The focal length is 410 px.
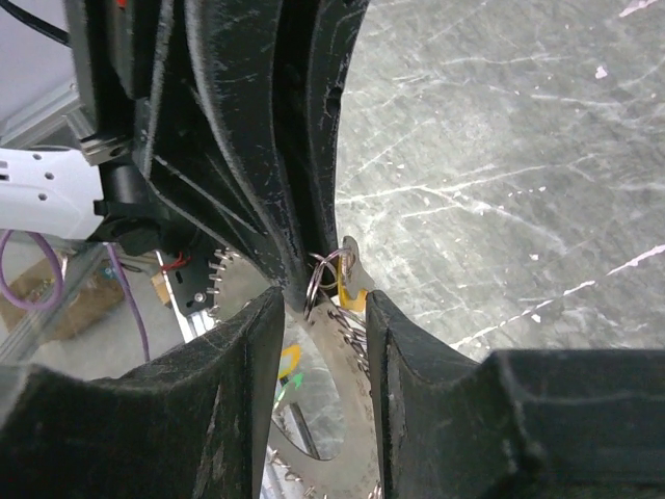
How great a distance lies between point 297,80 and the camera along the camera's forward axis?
11.8 cm

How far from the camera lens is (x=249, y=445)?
0.337ft

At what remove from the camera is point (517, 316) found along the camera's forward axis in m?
0.395

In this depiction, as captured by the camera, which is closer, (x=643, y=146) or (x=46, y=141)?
(x=643, y=146)

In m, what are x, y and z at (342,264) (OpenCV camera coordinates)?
(0.001, 0.007, 0.154)

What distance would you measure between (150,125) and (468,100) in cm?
39.6

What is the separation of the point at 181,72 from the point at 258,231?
0.059 metres

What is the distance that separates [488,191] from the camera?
42.1cm

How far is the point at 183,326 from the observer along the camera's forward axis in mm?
472

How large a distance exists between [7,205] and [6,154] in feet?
0.125

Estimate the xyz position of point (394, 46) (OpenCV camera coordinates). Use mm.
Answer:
(63, -233, 472)

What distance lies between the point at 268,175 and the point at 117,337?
106.4cm

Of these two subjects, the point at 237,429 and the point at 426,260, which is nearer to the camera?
the point at 237,429

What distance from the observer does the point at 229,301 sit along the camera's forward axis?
0.223 m

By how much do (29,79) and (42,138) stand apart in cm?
8.1

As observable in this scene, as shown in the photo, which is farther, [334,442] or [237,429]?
[334,442]

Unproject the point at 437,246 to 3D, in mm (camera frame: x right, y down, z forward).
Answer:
(101, 0, 423)

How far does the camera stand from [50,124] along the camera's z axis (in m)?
0.579

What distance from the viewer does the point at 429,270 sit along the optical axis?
1.383 feet

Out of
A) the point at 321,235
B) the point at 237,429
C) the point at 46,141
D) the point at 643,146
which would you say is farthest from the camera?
the point at 46,141

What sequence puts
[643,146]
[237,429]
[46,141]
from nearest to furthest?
[237,429] → [643,146] → [46,141]

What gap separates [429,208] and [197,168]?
0.325 meters

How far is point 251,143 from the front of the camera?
0.371 ft
